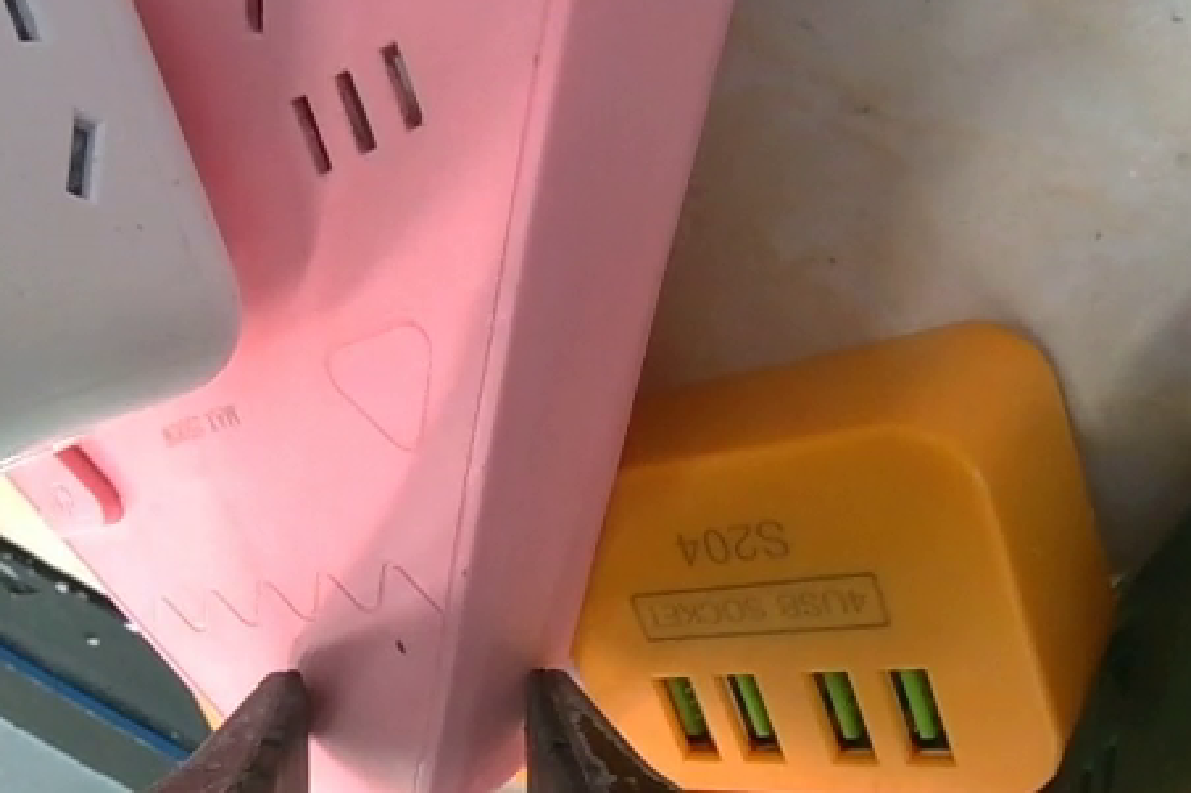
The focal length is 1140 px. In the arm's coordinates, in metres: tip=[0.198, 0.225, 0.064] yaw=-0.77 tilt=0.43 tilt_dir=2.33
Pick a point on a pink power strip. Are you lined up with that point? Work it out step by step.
Pink power strip: at (441, 46)
Going straight down, the gripper lands at: (423, 683)
Gap right in the picture ≈ -0.002 m
Gap up in the picture ≈ 0.081 m
Picture right, in the arm's axes = (cos(yaw), sin(yaw)) = (cos(-0.77), sin(-0.77)) = (0.718, -0.696)
Picture up, in the arm's axes = (-sin(yaw), cos(yaw)) = (0.696, 0.718)
Move = gap right × picture right + gap up × picture up = -0.002 × (0.718, -0.696) + 0.081 × (0.696, 0.718) = (0.055, 0.060) m
Goal = tip + move = (0.198, 0.225) + (0.055, 0.060) = (0.253, 0.285) m
Length of the move = √(0.055² + 0.060²) = 0.081 m
Lined up (within 0.02 m)? 0.081 ≥ 0.02, so no
